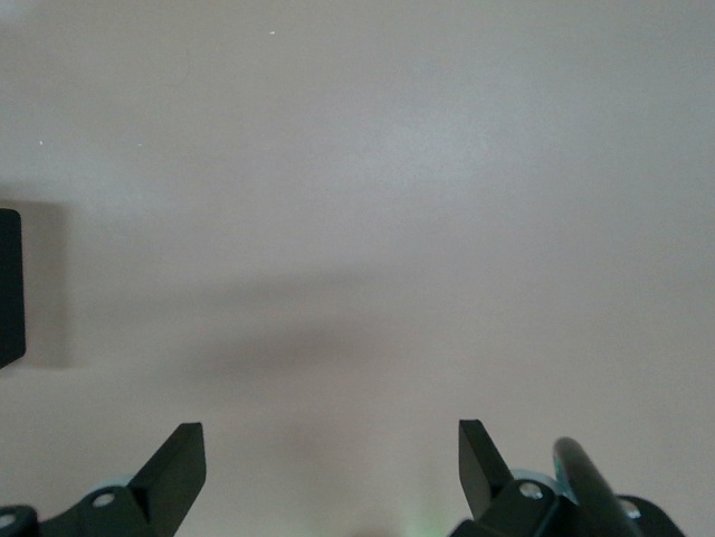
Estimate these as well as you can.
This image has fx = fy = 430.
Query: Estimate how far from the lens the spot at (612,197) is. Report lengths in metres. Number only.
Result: 0.597
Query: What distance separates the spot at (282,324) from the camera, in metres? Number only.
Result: 0.636
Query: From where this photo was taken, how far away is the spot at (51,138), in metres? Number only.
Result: 0.605
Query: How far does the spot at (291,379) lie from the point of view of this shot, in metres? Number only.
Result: 0.649
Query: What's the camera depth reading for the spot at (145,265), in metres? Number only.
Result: 0.628
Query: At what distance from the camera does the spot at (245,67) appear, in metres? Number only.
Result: 0.584
